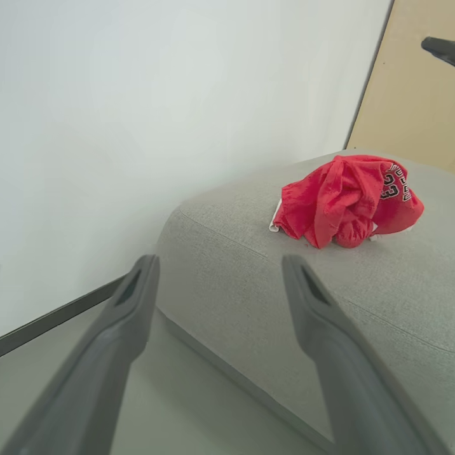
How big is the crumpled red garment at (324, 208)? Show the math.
Physical size ≈ 19.7 cm
Opposite edges: (272, 227), (407, 180)
Size in the image = √((407 − 272)² + (227 − 180)²) = 143 px
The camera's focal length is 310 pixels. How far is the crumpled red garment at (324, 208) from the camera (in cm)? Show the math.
Depth = focal length × physical size ÷ size in the image = 310 × 19.7 ÷ 143 = 42.7 cm
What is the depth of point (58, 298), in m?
0.687
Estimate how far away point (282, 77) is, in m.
1.046
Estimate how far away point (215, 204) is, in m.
0.565
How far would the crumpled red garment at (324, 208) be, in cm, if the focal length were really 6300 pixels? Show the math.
Depth = focal length × physical size ÷ size in the image = 6300 × 19.7 ÷ 143 = 867.9 cm
